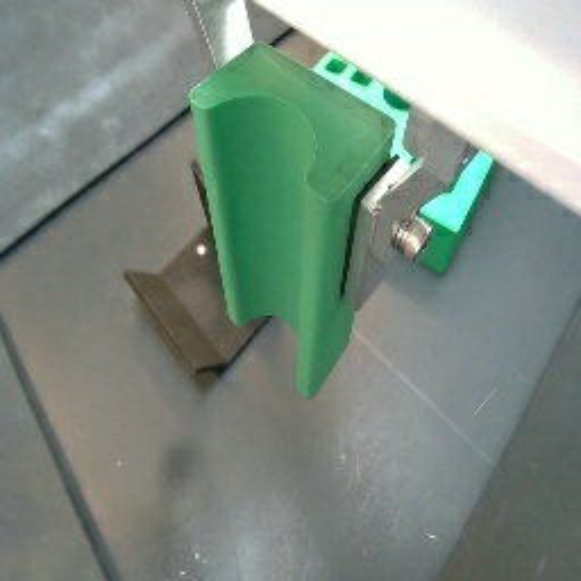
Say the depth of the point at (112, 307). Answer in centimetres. 37.8 cm
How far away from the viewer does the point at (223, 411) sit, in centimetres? 31.5 cm
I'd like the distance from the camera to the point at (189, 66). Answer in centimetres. 52.0 cm
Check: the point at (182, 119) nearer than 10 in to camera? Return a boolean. false
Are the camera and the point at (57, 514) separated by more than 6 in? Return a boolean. true
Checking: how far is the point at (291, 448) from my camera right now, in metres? 0.296 m
